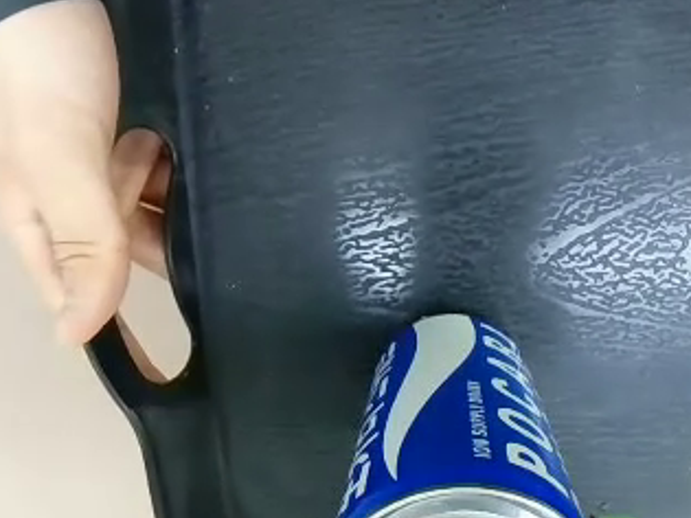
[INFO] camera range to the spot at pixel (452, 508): 12.5 cm.
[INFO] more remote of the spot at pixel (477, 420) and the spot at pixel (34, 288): The spot at pixel (34, 288).
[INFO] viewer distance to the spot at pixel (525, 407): 17.6 cm.
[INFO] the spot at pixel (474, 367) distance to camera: 19.4 cm.
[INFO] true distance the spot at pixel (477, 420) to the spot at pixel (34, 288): 44.4 cm.
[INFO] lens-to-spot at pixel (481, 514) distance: 12.5 cm.
